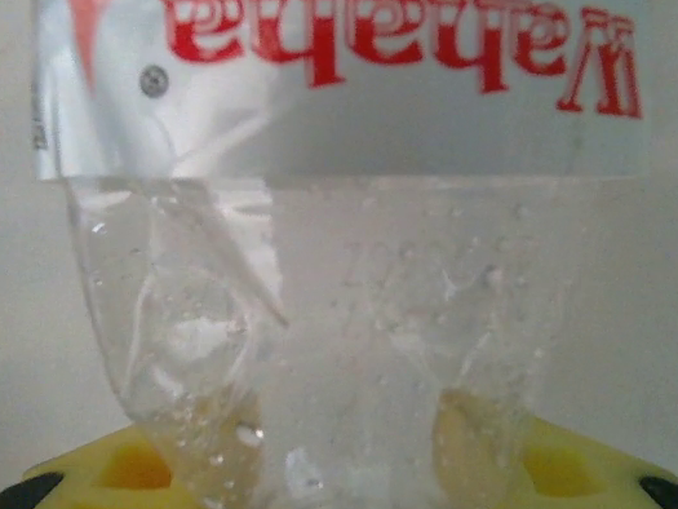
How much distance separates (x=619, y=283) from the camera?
0.113m

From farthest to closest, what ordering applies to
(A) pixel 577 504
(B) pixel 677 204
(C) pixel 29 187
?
(C) pixel 29 187, (B) pixel 677 204, (A) pixel 577 504

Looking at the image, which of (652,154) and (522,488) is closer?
(522,488)

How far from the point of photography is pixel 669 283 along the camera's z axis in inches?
4.25

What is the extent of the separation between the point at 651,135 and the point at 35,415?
10.89 inches

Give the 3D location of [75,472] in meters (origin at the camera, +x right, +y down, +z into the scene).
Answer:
(-0.032, 0.027, 0.063)

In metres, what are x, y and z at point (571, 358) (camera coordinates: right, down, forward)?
(0.055, 0.024, 0.119)

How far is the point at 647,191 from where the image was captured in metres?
0.109

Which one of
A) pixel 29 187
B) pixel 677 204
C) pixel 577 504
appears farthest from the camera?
pixel 29 187

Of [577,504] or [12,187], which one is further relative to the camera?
[12,187]

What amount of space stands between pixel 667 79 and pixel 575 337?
0.197 feet

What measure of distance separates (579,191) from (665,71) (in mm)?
30

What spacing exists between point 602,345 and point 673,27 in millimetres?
71

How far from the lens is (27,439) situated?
25.3 cm

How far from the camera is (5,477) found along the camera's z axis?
0.871 feet

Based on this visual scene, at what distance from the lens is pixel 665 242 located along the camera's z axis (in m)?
0.108

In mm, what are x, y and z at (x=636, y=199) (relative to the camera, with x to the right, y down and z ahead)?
(66, -12, 110)

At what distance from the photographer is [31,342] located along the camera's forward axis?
0.811ft

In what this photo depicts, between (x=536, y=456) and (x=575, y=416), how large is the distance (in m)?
0.059

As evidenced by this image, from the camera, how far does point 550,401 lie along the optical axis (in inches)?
4.80

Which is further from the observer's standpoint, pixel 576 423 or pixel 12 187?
pixel 12 187

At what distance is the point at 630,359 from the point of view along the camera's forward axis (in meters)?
0.113

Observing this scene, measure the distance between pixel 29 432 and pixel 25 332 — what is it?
0.161ft
